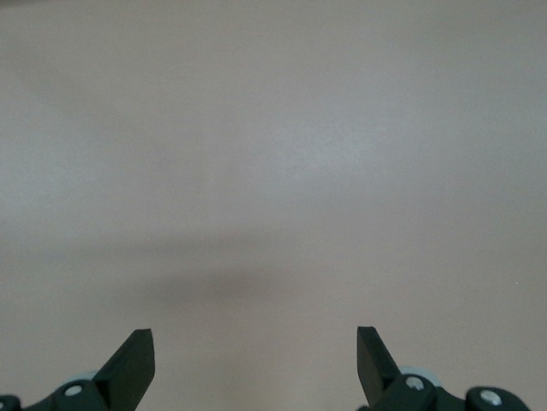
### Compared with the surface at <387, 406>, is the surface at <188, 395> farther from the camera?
yes

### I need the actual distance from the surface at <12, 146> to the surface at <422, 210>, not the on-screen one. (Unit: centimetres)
77.7

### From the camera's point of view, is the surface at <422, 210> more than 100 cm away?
no

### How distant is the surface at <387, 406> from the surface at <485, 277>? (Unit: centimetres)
66.7

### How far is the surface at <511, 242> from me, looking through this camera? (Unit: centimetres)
63.8

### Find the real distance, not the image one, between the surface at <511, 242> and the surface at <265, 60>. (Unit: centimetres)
57.3

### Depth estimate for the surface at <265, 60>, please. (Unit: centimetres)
62.6

